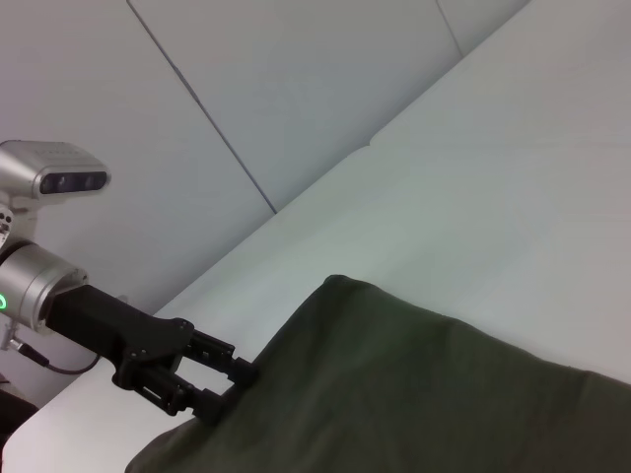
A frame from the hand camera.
Q: Pick the nearer of the spot at pixel (97, 139) and the shirt at (414, 395).
A: shirt at (414, 395)
Q: Work out how far the spot at pixel (227, 48) is from the camera's viewpoint. I need it in cm.
A: 78.6
Q: Tell me how far into the scene the spot at pixel (140, 37) sits, measured from the camera. I need it in cm.
A: 74.0
